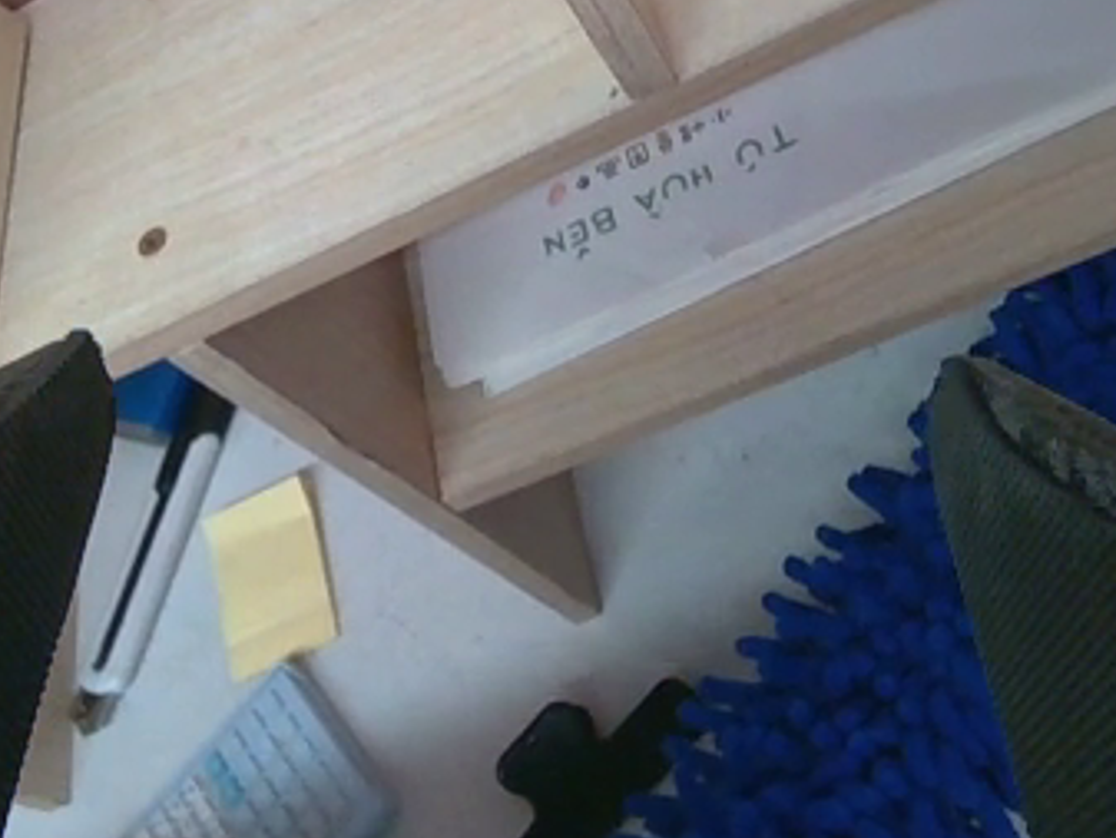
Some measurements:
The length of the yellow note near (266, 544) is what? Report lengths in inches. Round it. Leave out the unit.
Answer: 3
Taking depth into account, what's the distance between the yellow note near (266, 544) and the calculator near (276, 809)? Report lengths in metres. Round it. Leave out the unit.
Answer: 0.11
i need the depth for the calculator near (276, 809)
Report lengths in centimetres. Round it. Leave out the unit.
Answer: 49
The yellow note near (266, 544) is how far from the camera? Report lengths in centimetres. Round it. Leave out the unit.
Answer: 57
